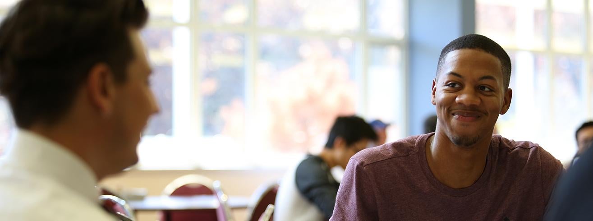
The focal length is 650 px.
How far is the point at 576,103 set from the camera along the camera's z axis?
935cm

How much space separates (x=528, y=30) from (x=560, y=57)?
0.75 m

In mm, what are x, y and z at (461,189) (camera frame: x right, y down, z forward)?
(425, 204, 1679)

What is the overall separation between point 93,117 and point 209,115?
20.4 ft

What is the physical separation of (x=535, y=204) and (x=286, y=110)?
222 inches

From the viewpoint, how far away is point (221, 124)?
7023 mm

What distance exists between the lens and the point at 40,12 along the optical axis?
765 mm

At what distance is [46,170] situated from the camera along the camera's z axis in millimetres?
763

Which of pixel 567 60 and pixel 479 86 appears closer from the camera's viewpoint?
pixel 479 86

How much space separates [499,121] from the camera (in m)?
8.28

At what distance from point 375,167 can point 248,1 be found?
564 centimetres

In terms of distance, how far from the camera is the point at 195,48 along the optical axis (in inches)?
269

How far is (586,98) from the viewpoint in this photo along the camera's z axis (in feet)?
30.9

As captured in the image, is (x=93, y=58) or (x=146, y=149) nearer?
(x=93, y=58)

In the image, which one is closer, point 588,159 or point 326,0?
point 588,159

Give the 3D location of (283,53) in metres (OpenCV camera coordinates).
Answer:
(-0.15, -0.64, 7.34)

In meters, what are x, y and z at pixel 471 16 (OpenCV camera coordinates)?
(1.96, -1.05, 7.30)

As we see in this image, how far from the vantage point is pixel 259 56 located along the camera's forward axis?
23.7 feet

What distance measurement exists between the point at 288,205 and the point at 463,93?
1534mm

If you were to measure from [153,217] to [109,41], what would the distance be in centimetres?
588

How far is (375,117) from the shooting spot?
26.0ft

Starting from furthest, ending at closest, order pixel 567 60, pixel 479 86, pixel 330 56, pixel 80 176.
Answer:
pixel 567 60 > pixel 330 56 > pixel 479 86 > pixel 80 176

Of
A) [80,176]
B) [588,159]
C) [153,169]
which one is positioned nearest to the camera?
[588,159]
